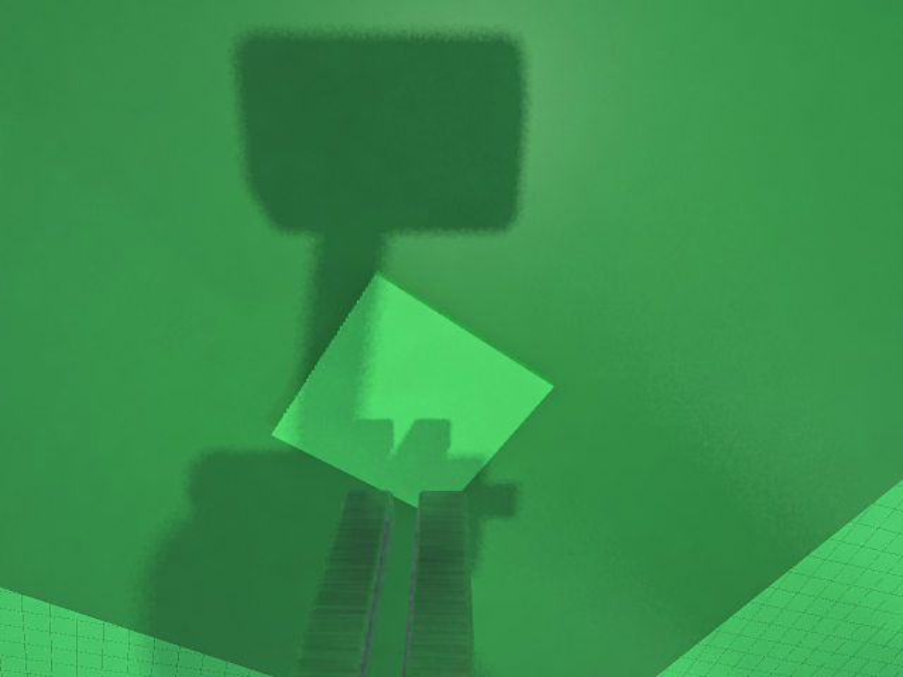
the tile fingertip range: 4.5cm
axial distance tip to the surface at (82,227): 4.5cm
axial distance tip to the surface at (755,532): 5.6cm
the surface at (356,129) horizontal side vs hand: left
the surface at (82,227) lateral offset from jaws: left by 9.6cm
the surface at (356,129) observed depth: 12.9cm
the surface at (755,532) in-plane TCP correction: right by 13.7cm, down by 6.4cm
